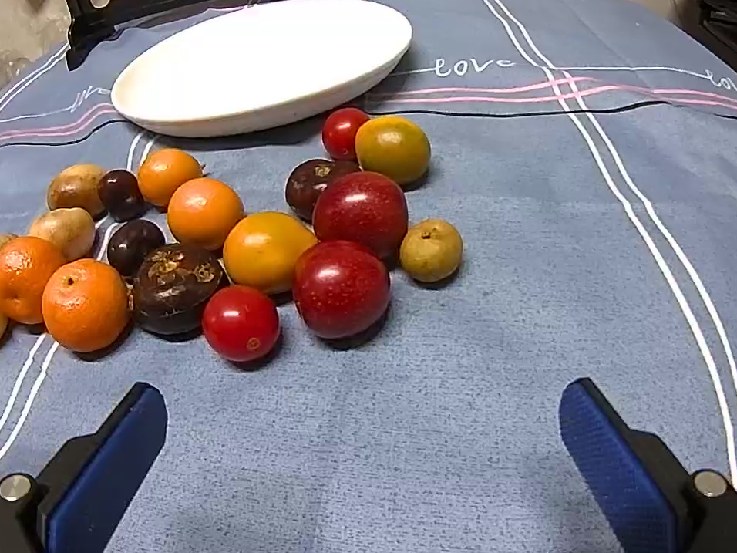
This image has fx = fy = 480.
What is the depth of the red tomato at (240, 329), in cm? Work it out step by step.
Real size: about 2.9 cm
Endpoints: (240, 285), (240, 362)
Size in pixels = 362 - 285 = 77 px
Depth = focal length * real size / size in pixels = 480 * 2.9 / 77 = 18.1 cm
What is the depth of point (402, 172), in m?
0.247
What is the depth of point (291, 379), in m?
0.176
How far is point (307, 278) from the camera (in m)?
0.174
